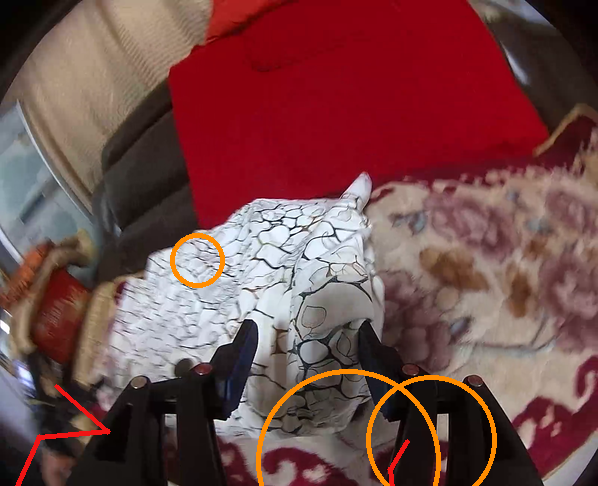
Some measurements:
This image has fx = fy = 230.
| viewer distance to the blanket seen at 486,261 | 14.3 cm |
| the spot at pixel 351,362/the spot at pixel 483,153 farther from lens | the spot at pixel 483,153 |
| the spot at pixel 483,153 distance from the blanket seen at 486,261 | 26.1 cm |
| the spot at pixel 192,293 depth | 26.6 cm |
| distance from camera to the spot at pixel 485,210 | 18.4 cm |
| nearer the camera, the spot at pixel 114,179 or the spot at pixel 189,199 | the spot at pixel 189,199 |
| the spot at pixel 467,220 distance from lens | 18.2 cm |
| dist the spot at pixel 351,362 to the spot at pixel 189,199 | 46.0 cm |
